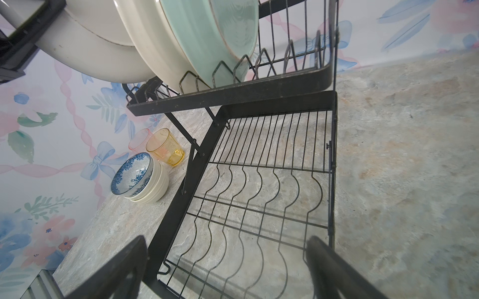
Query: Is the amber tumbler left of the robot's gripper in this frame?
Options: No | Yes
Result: Yes
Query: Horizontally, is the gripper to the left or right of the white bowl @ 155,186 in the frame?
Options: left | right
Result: right
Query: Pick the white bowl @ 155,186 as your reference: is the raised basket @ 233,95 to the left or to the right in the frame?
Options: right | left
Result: right
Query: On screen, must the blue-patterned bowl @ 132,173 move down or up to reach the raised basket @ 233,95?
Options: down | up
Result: up
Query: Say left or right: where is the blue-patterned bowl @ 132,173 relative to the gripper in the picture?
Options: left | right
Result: left
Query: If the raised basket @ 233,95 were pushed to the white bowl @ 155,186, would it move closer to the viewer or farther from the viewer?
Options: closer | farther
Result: farther
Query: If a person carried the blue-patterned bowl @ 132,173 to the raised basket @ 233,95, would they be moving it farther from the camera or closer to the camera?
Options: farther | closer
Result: closer
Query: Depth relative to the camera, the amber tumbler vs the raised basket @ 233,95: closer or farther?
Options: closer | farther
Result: farther
